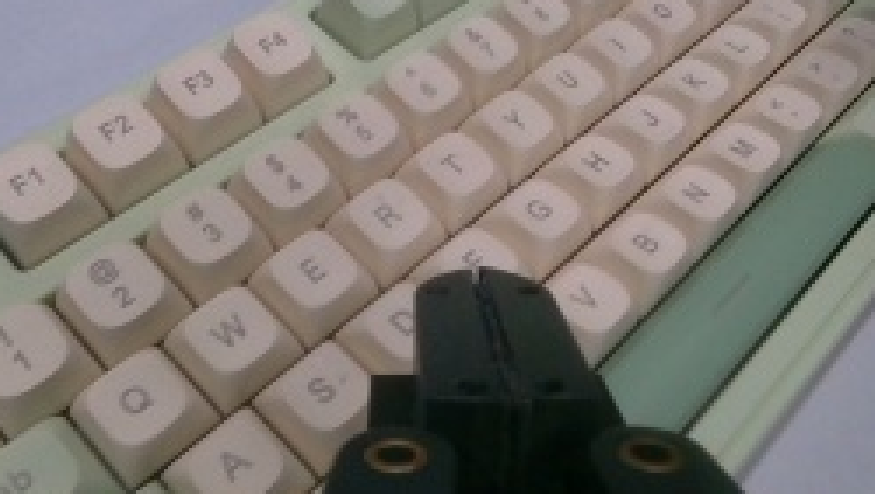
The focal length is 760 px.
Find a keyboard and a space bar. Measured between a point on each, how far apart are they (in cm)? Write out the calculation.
Keyboard: pixel (656, 89), depth ~ 17.5 cm
Space bar: pixel (726, 303), depth ~ 14.3 cm
Difference in the image plane ~ 4.9 cm
Depth difference = 17.5 - 14.3 = 3.2 cm
Total distance = sqrt(difference in the image plane**2 + depth difference**2) = sqrt(4.9**2 + 3.2**2) = 5.9 cm
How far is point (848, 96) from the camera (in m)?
0.180
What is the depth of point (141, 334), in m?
0.130
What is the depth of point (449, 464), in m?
0.068
